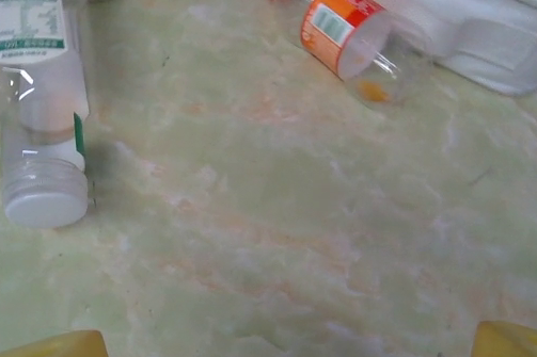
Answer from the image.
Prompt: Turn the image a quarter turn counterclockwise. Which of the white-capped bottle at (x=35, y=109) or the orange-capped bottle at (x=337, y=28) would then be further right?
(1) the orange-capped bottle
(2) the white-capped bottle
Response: 2

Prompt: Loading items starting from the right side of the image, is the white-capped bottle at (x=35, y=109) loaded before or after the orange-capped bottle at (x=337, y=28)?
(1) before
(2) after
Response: 2

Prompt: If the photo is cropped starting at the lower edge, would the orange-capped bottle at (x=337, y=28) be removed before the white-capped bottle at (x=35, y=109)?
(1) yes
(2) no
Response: 2

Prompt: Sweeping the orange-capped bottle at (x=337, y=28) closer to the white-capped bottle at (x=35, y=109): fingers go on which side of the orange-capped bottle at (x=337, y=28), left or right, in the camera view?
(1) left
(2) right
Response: 2

